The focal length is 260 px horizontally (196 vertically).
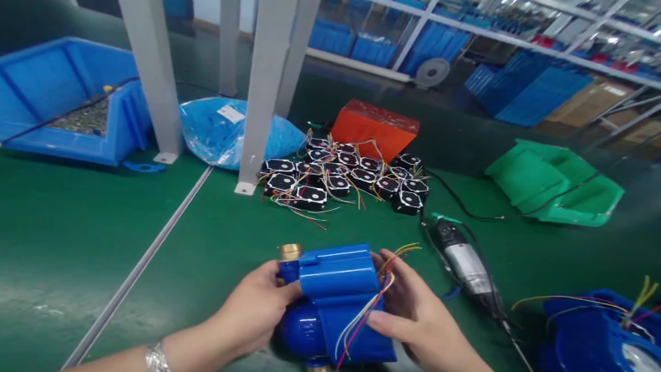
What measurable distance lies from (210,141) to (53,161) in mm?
227

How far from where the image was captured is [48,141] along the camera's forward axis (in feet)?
1.079

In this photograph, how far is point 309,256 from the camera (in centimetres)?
20.8

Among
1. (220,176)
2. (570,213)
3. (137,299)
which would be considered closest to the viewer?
(137,299)

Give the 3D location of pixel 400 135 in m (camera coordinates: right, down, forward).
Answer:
(0.135, -0.127, 0.573)

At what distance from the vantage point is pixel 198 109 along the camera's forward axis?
456 millimetres

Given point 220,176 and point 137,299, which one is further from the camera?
point 220,176

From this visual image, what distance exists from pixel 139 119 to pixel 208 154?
0.387ft

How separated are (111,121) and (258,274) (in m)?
0.333

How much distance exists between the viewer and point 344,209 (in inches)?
18.01

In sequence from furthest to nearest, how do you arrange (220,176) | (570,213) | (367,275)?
(570,213) → (220,176) → (367,275)

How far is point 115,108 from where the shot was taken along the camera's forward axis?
34.6 centimetres

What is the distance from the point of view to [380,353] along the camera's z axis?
19.3cm

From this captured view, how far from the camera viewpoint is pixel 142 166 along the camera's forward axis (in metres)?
0.400

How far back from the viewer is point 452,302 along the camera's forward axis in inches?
14.21

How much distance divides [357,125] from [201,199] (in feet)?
1.189

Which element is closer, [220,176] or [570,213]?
[220,176]

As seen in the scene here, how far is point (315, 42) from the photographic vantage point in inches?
156.86

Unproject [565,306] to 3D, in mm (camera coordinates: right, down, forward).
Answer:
(282, 193, 320)

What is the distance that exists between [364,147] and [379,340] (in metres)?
0.482

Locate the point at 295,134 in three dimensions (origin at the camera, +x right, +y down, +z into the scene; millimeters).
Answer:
(-68, -126, 525)

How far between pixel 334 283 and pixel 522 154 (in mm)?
665
